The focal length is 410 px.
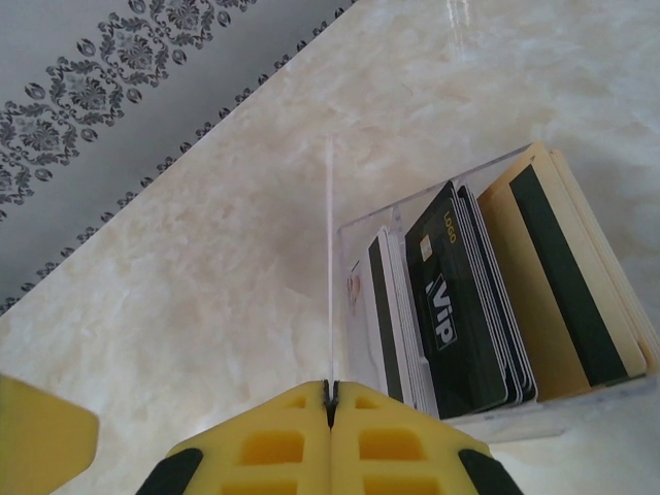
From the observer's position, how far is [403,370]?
162mm

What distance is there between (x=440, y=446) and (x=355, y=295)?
15.7cm

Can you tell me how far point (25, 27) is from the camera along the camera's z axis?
0.33 metres

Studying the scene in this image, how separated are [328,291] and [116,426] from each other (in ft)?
0.55

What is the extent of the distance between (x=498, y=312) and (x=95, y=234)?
1.223 ft

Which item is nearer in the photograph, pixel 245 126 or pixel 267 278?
pixel 267 278

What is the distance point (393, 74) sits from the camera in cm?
32.4

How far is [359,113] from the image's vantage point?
318 mm

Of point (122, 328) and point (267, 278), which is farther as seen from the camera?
point (122, 328)

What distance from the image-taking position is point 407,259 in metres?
0.20

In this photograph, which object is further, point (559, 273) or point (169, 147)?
point (169, 147)

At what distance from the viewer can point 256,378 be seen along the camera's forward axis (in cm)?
24.1

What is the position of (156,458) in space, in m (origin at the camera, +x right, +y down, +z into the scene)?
(-0.105, 0.124, 0.241)

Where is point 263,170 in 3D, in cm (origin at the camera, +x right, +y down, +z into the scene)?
(-5.4, -6.6, 33.0)

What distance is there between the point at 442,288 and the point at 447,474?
121mm

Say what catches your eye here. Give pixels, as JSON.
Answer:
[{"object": "thin card", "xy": [330, 268]}]

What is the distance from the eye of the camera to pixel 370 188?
10.89 inches

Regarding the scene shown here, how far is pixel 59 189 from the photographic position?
0.41m
